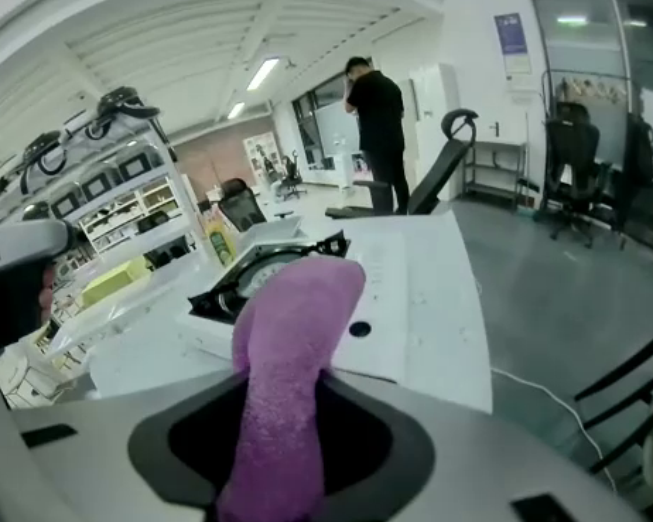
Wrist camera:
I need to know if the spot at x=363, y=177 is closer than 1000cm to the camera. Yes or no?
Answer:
Yes
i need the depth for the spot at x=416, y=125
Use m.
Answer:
About 2.440m
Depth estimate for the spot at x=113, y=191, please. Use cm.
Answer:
About 87.5cm
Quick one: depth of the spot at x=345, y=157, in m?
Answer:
About 4.183m
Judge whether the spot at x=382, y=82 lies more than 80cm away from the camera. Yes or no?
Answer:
Yes
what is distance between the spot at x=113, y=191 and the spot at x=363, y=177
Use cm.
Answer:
About 404.5cm
